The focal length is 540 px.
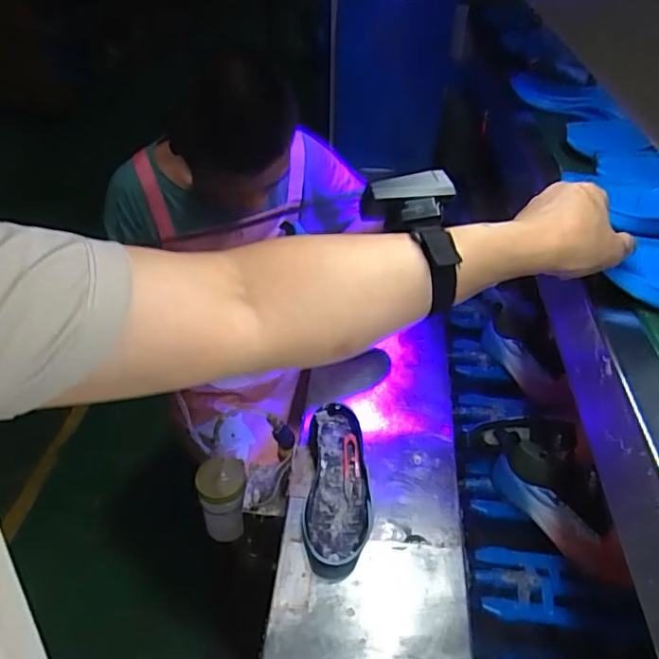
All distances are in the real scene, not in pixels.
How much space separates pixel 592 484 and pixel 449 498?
0.190 metres

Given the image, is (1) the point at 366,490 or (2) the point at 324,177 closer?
(1) the point at 366,490

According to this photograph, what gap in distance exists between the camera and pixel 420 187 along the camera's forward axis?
415mm

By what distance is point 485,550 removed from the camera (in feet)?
2.481

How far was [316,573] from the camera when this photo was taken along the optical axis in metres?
0.696

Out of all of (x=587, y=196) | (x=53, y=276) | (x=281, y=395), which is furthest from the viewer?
(x=281, y=395)

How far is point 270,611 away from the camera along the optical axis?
65.5 cm

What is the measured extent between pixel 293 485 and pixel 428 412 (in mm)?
258

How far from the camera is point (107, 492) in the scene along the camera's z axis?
1.732 meters

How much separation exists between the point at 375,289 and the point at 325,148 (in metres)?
0.736

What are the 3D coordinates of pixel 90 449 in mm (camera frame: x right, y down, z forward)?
(-756, 379, 1714)

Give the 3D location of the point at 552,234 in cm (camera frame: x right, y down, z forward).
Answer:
(16.9, -7.2, 41.2)

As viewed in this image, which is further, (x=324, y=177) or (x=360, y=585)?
(x=324, y=177)

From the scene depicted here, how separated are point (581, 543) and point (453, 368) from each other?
1.266 ft

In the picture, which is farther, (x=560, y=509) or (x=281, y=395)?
(x=281, y=395)

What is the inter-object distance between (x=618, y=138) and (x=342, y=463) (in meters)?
0.596

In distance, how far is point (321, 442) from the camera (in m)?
0.804

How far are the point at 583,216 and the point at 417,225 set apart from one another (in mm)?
140

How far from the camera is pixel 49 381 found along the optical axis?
266 mm

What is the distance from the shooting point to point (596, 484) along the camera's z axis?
0.725 m

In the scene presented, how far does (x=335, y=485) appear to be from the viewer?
0.771 meters

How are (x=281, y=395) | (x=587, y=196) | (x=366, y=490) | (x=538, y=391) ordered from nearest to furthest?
1. (x=587, y=196)
2. (x=366, y=490)
3. (x=538, y=391)
4. (x=281, y=395)

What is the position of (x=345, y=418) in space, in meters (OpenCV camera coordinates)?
(0.024, 0.138, 0.835)
